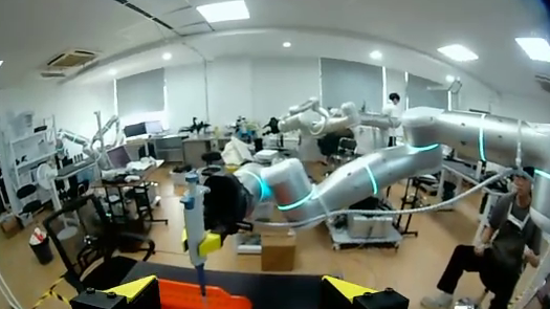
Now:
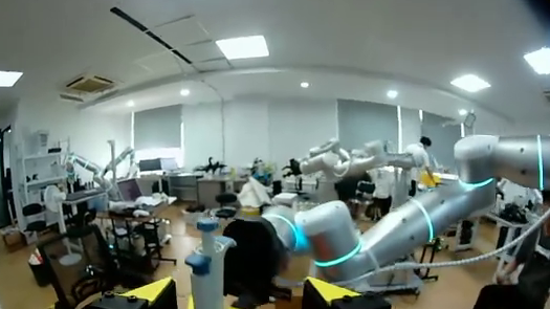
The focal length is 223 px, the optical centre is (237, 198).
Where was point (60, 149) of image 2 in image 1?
[45, 126]
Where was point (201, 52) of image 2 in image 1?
[182, 18]
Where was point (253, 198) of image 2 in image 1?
[235, 156]
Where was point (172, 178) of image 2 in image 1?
[158, 141]
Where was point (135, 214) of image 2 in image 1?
[127, 179]
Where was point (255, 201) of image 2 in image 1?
[237, 159]
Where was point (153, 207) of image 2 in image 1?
[143, 171]
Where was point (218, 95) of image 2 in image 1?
[200, 57]
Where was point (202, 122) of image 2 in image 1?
[185, 83]
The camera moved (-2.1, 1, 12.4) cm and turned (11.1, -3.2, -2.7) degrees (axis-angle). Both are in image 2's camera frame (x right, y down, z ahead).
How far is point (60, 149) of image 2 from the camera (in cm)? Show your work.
Match in image 1: (45, 126)
Lens distortion: too large to triangulate
Depth by eye ≈ 338.8 cm
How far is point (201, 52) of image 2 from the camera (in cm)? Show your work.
Match in image 1: (182, 18)
Lens distortion: too large to triangulate
Depth by eye ≈ 254.7 cm
